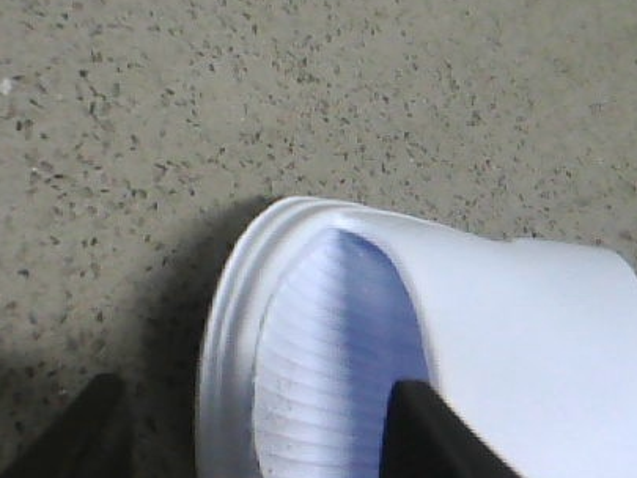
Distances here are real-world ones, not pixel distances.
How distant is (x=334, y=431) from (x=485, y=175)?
5.85 inches

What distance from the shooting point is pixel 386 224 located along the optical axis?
19.5 centimetres

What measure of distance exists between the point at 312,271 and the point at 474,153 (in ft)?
0.429

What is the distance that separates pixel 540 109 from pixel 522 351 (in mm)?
176

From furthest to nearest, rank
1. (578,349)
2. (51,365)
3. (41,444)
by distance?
(578,349), (51,365), (41,444)

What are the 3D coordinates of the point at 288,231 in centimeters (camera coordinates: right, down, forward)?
(-0.7, -0.2, 17.5)

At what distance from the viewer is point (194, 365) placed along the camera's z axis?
0.180 metres

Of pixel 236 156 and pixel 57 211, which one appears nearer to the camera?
pixel 57 211

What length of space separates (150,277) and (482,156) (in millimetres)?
159

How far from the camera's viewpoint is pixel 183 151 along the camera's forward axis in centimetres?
19.5

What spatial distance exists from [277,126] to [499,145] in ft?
0.383

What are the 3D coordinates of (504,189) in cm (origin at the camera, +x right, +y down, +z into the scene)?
(7.0, -1.9, 29.8)

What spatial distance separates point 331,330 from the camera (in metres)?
0.181

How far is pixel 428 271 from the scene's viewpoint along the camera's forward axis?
7.31 inches

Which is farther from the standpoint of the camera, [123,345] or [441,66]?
[441,66]

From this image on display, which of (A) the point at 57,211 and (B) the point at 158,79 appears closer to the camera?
(A) the point at 57,211

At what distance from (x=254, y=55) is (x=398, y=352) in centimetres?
9.8

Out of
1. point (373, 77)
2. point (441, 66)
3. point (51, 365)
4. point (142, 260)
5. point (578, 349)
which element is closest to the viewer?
point (51, 365)

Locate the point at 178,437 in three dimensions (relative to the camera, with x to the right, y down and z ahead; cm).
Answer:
(-3.1, 4.4, 17.1)

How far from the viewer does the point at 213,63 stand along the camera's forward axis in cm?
21.1

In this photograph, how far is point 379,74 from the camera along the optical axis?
0.264 metres

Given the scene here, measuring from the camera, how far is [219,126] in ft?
0.677

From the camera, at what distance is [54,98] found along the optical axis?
173mm
